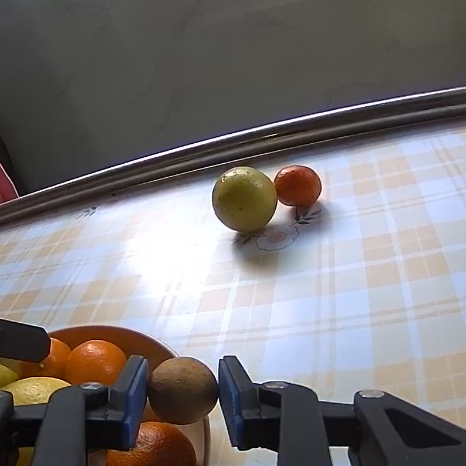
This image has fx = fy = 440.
> If the camera were focused on the small brown round fruit at (181,388), would switching to the yellow fruit at (242,195) mean focusing farther away?
Yes
> Consider two claims. First: the small brown round fruit at (181,388) is farther from the lens than the yellow fruit at (242,195). Second: the yellow fruit at (242,195) is farther from the lens than the small brown round fruit at (181,388). Which one is correct, the second claim or the first claim?
The second claim
